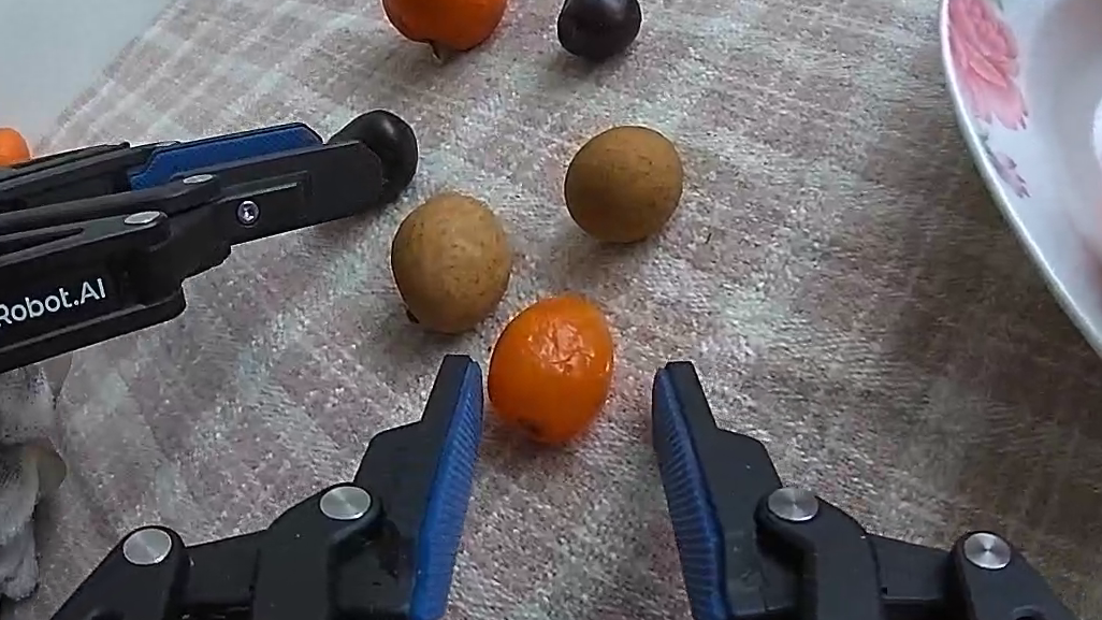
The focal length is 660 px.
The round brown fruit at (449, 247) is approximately 26 millimeters in width.
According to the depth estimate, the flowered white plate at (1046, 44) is 131 millimeters from the camera.
